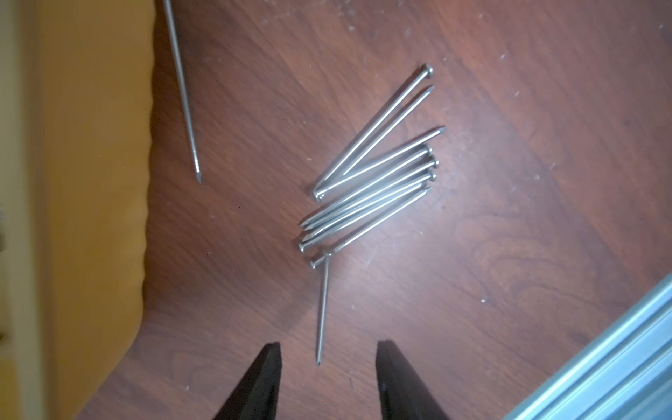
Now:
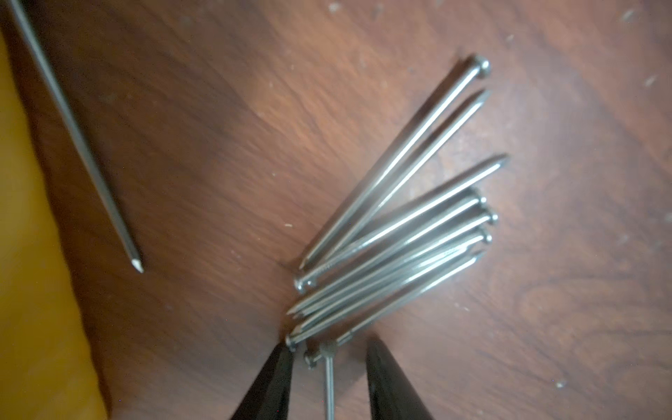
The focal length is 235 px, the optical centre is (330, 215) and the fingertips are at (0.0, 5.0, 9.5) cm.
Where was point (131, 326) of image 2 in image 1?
[179, 230]
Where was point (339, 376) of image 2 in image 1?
[332, 284]
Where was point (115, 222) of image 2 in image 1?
[191, 142]
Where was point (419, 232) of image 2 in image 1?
[392, 170]
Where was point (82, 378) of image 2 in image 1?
[136, 273]
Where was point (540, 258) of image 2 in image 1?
[465, 198]
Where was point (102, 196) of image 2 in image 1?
[187, 122]
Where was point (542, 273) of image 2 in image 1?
[467, 209]
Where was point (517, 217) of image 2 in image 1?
[451, 168]
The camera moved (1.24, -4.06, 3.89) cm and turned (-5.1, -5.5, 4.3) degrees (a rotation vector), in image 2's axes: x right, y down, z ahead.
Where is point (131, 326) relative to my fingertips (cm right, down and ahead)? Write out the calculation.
Same point in image 1: (179, 230)
Lens distortion: small
Corrected for the turn = (179, 230) rotated by (5.1, 5.5, -4.3) degrees = (210, 219)
Disparity in y = 219 − 326 = -107 px
Pixels from centre = 219 − 215 = 4 px
Depth = (focal length × move down − pixels from centre × move ahead) / disparity = (235 × (-4.06) − 4 × 3.89) / (-107) = (-954.1 − 15.56) / (-107) = -969.66 / (-107) = 9.1 cm
Right of the camera ≈ -7.7 cm
Down from the camera ≈ 4.0 cm
Offset = (right, down, depth) − fingertips = (-7.7, 4.0, 9.1) − (0.0, 5.0, 9.5) = (-7.7, -1.0, -0.4) cm
Between the fingers? no
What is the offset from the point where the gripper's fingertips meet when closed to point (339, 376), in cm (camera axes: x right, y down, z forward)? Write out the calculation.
Same point in image 1: (332, 284)
Lens distortion: small
Corrected for the turn = (332, 284) rotated by (5.1, 5.5, -4.3) degrees = (359, 261)
Disparity in y = 261 − 376 = -115 px
Pixels from centre = 261 − 215 = 46 px
Depth = (focal length × move down − pixels from centre × move ahead) / disparity = (235 × (-4.06) − 46 × 3.89) / (-115) = (-954.1 − 178.94) / (-115) = -1133.04 / (-115) = 9.9 cm
Right of the camera ≈ 0.4 cm
Down from the camera ≈ 6.3 cm
Offset = (right, down, depth) − fingertips = (0.4, 6.3, 9.9) − (0.0, 5.0, 9.5) = (0.4, 1.3, 0.4) cm
Between the fingers? maybe
